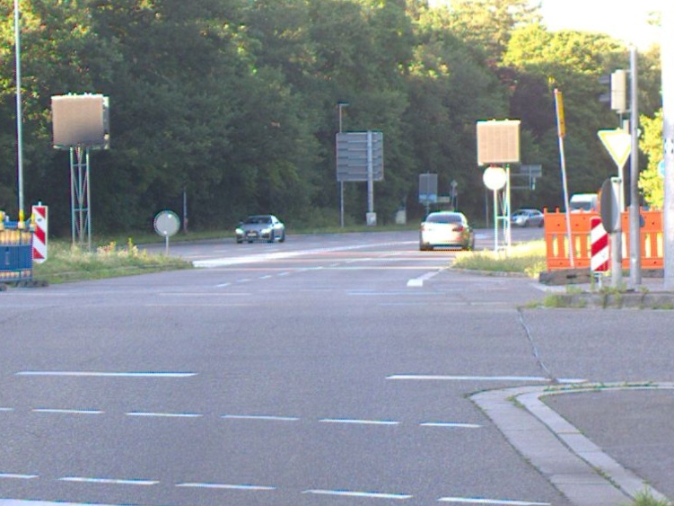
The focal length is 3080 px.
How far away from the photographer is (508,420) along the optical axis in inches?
753

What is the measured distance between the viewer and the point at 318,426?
18796mm

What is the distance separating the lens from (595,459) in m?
17.0

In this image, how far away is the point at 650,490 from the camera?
15.3 meters

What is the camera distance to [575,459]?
1699 cm

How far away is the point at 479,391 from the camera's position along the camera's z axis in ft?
70.4

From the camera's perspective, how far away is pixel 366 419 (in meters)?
19.1

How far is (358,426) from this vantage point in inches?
737
